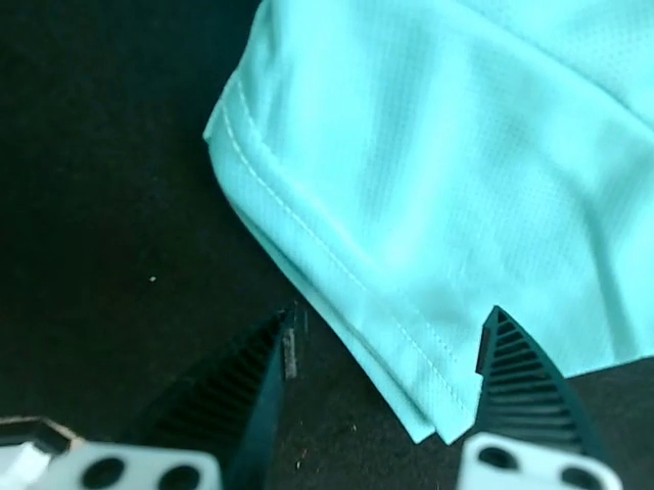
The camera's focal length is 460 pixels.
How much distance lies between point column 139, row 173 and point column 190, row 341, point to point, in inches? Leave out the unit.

2

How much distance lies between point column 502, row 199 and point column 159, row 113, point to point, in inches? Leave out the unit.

4

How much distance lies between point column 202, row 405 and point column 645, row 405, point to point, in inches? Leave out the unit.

6

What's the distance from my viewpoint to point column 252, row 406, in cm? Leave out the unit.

9

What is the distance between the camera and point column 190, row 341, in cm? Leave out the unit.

15

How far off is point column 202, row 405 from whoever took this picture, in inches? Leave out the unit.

4

